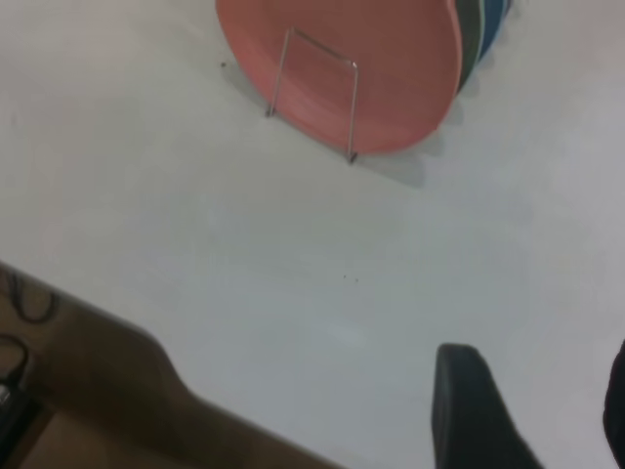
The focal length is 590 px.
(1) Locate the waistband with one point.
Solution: waistband not found
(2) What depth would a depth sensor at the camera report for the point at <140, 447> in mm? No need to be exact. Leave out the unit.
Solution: 1120
